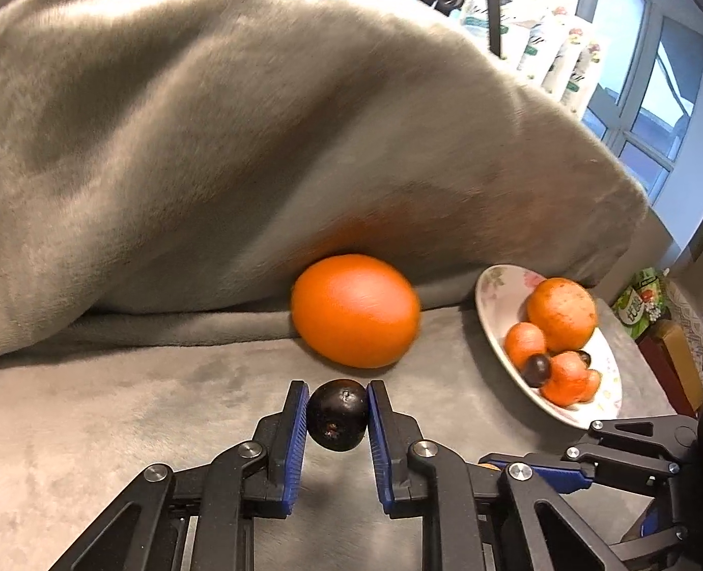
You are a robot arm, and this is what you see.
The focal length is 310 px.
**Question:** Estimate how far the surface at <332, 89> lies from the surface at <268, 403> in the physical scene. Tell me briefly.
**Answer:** Estimated: 15.5 centimeters.

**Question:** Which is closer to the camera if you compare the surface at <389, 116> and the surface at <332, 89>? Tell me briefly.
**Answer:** The surface at <332, 89> is closer to the camera.

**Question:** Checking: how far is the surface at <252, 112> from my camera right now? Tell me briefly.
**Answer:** It's roughly 9.8 centimeters from the lens.

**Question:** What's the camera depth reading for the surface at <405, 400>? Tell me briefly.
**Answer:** Close to 17.8 centimeters.

